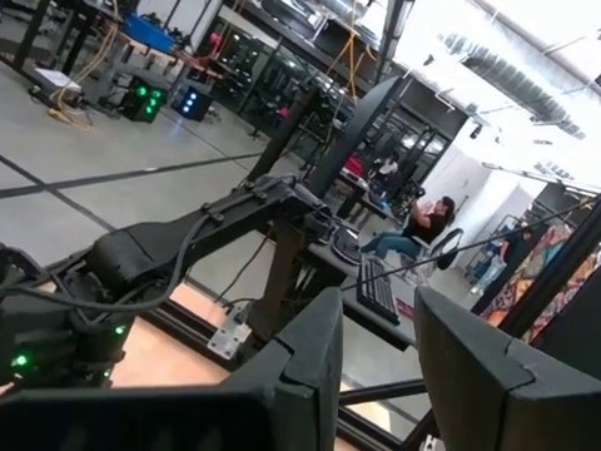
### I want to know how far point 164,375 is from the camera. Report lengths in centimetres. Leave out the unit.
67.3

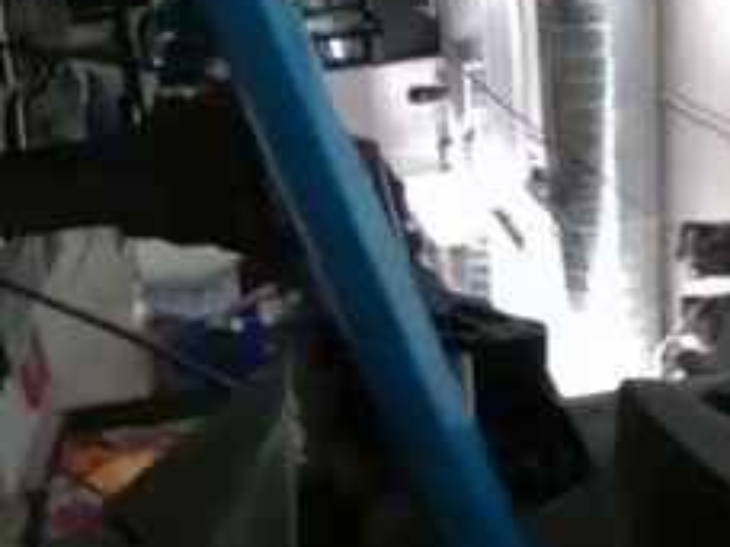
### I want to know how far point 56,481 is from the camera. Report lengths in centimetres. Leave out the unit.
445.4

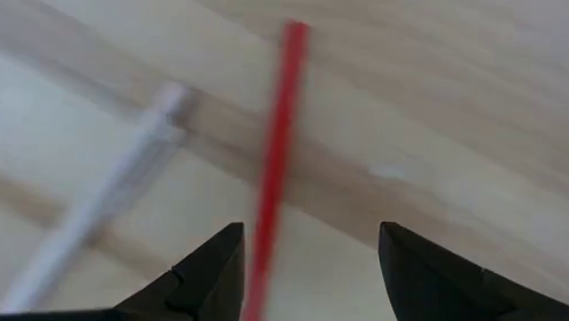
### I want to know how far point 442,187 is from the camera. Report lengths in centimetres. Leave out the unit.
12.7

